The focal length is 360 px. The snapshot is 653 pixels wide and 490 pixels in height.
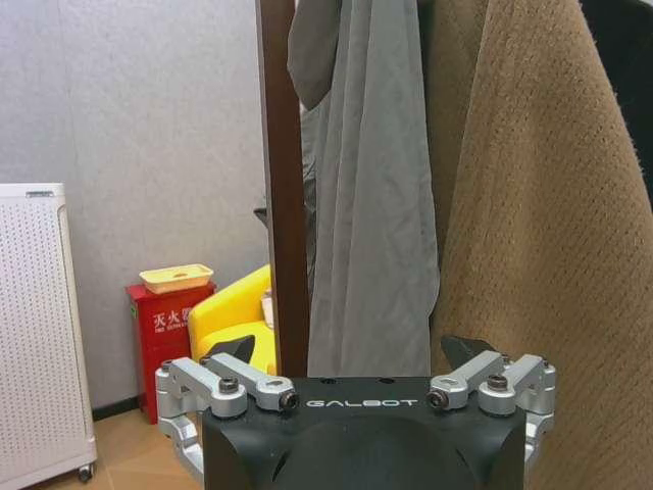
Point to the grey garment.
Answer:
[372, 194]

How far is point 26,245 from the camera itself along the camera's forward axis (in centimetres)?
87.8

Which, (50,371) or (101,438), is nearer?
(50,371)

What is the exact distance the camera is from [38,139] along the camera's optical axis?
1078 millimetres

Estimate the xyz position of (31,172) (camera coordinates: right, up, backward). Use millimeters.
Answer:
(-873, 227, -1077)

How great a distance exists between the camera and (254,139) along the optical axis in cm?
151.0

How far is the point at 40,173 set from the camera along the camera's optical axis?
1.090 meters

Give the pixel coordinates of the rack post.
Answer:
(281, 184)

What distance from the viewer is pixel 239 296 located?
133.8 centimetres

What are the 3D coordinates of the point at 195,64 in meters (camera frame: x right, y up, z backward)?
(-0.453, 0.678, -1.322)

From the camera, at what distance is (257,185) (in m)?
1.533

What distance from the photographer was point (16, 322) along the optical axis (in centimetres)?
88.7

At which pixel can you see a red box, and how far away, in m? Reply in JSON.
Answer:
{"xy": [163, 332], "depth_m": 1.216}

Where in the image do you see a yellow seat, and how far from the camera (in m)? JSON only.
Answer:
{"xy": [237, 316], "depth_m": 1.323}

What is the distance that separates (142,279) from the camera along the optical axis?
125.3 cm

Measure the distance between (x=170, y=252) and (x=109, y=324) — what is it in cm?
32.2

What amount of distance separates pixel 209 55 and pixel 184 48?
0.095 meters

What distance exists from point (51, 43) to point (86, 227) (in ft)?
1.854

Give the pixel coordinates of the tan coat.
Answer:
(541, 235)

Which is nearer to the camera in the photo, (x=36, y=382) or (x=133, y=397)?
(x=36, y=382)

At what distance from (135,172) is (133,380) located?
0.760m
